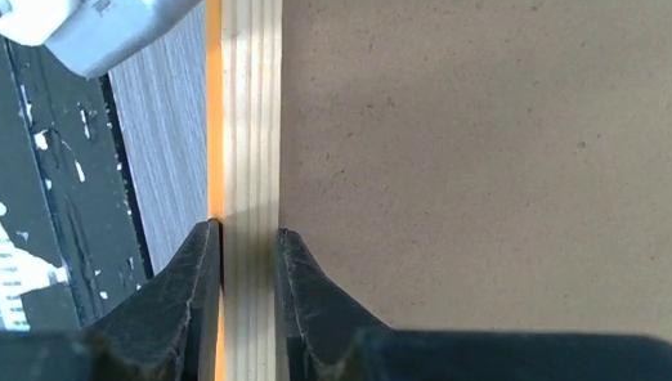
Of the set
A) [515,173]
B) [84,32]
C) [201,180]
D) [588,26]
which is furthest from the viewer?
[201,180]

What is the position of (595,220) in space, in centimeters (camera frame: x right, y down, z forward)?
(13.6, 1.6, 31.6)

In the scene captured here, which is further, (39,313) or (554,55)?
(39,313)

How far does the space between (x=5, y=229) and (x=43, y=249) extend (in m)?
0.032

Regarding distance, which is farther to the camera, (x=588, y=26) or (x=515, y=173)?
(x=515, y=173)

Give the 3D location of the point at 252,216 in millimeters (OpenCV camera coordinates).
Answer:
(-21, 7, 138)

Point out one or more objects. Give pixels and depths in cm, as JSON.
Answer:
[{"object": "board", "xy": [549, 121], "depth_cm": 30.4}]

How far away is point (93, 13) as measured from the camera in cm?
8.2

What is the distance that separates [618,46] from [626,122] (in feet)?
0.126

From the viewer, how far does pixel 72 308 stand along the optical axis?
37.9cm

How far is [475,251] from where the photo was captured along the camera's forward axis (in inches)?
12.93

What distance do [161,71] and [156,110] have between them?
0.080 ft

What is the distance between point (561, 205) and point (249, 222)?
227 mm

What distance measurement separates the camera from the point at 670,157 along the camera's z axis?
304 mm

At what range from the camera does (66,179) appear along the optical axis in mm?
355

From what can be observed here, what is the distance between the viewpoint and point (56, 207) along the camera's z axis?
36.1cm

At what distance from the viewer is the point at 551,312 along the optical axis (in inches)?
13.10

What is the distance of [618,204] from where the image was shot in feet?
1.027
